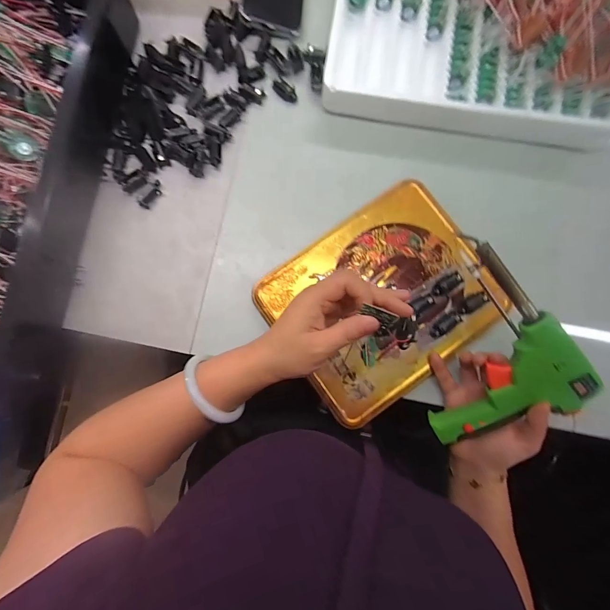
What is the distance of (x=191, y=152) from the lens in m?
0.411

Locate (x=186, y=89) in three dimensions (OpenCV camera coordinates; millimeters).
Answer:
(-144, -263, 419)

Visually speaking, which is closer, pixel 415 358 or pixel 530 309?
pixel 530 309

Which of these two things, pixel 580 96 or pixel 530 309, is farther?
pixel 580 96

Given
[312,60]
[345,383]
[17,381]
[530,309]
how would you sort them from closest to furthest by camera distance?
[530,309]
[345,383]
[312,60]
[17,381]

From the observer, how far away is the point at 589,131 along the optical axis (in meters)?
0.432

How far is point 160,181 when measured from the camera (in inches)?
16.23

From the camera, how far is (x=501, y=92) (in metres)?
0.403

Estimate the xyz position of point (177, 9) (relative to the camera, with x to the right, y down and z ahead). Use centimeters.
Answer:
(-15.9, -36.7, 42.4)

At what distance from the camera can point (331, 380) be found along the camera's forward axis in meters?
0.380

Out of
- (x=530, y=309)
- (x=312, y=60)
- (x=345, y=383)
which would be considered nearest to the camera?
(x=530, y=309)

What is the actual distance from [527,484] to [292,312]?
1.718 ft

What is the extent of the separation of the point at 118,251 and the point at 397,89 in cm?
37.7

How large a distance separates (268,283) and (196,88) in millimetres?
258

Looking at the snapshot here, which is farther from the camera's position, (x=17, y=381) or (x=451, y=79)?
(x=17, y=381)

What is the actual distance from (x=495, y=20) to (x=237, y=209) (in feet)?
1.191

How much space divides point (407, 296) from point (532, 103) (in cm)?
31.9

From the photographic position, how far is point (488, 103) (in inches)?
15.77

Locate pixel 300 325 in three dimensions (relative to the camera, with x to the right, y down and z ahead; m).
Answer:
(-0.003, 0.015, 0.269)

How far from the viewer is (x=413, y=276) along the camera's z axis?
0.395 metres

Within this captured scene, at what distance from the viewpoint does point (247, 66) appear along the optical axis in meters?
0.431

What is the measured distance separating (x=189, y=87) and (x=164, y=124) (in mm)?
57

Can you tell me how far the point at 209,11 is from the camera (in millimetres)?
426
